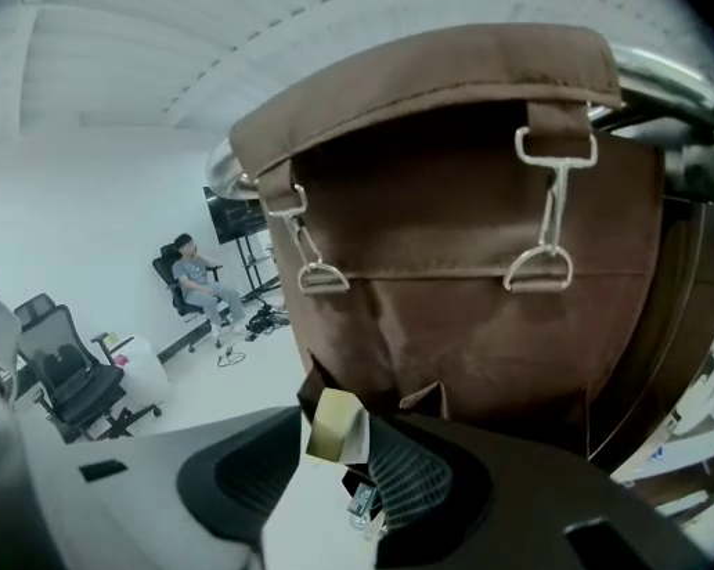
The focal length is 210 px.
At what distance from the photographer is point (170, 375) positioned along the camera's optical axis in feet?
5.552

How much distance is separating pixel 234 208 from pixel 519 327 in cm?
380.8

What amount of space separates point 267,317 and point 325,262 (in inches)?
108.11

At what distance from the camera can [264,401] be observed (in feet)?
4.666

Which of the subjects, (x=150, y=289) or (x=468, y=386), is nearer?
(x=468, y=386)

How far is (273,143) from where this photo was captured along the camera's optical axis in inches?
3.01

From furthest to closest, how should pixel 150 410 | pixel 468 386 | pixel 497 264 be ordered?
pixel 150 410, pixel 468 386, pixel 497 264

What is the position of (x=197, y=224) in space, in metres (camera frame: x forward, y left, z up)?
(2.513, 2.307, 0.946)

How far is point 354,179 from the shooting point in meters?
0.102

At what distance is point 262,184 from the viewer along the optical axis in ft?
0.290

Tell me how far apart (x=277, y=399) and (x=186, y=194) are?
10.011ft

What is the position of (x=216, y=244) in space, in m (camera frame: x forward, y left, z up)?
(2.825, 2.172, 0.687)

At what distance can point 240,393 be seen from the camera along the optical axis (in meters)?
1.505

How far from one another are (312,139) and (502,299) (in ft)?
0.373

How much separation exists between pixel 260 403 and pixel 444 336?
1.789 meters

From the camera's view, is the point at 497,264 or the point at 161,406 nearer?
the point at 497,264

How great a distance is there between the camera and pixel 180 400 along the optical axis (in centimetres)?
137.3

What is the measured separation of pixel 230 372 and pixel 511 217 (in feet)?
7.616

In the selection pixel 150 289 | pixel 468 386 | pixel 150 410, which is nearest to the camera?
pixel 468 386

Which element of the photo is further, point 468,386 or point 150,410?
point 150,410

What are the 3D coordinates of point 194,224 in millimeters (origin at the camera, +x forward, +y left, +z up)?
(2478, 2330, 941)

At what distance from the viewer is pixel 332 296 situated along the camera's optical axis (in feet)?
0.461

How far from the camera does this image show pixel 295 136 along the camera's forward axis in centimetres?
7.2
